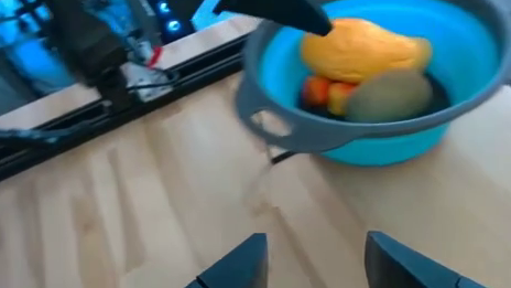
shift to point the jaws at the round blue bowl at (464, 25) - 135 mm to the right and 81 mm up
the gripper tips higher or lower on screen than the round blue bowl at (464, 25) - lower
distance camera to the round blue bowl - 298 mm
